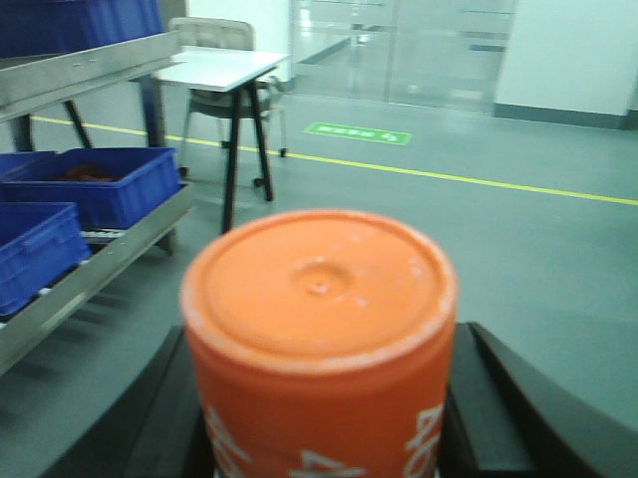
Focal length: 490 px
So how far away from us is the orange capacitor located at column 320, row 320 in this picture?

0.07m

In terms of depth, which comes first from the camera: the spot at pixel column 545, row 270 or the spot at pixel column 609, row 402?

the spot at pixel column 609, row 402

Nearer to camera: the spot at pixel column 154, row 268, or the spot at pixel column 619, row 389?

the spot at pixel column 619, row 389

I'd like to know the distance between the spot at pixel column 619, row 389 and the orange capacitor located at column 320, row 320.

1.76m

